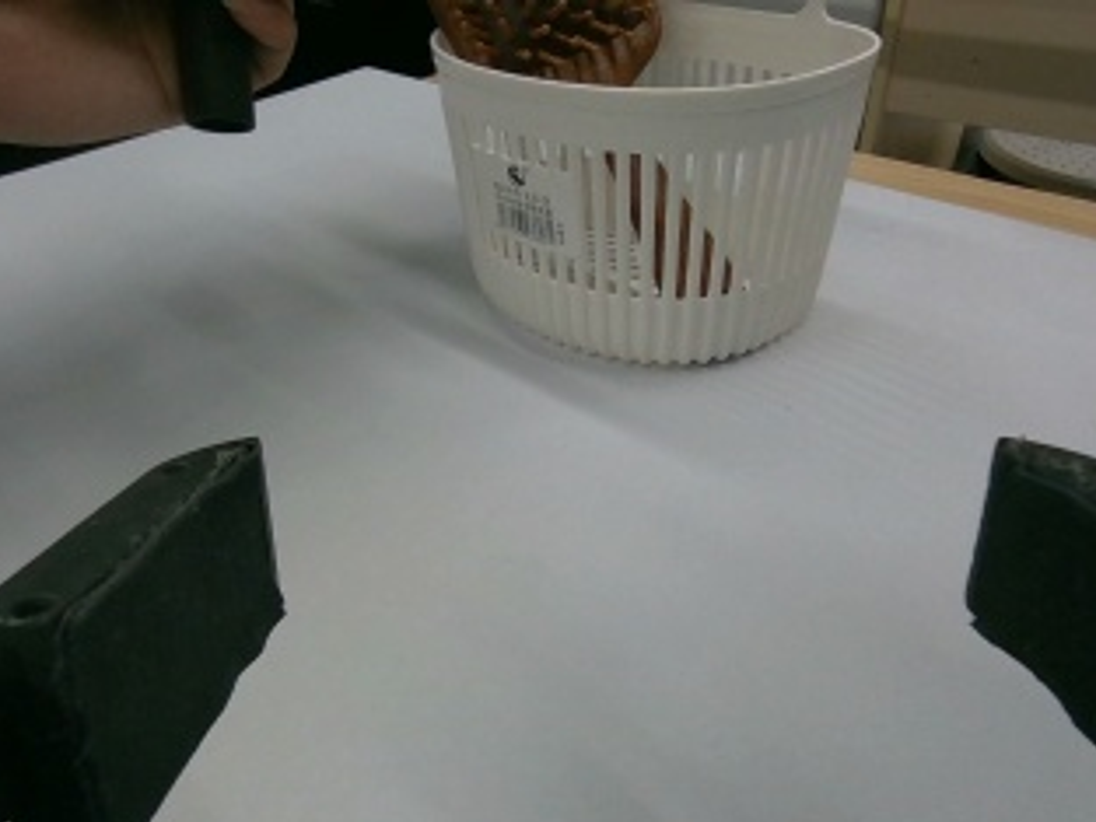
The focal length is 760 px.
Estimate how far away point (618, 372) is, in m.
0.28
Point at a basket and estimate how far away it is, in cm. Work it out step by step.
Position in the image: (653, 225)
Edge pixels: (464, 216), (848, 156)
Apparent size = √((848 - 464)² + (216 - 156)²) = 389 px
Physical size ≈ 13.9 cm
Depth = focal length · physical size / apparent size = 760 · 13.9 / 389 = 27.2 cm
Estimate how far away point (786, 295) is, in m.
0.28
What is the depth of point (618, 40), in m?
0.28
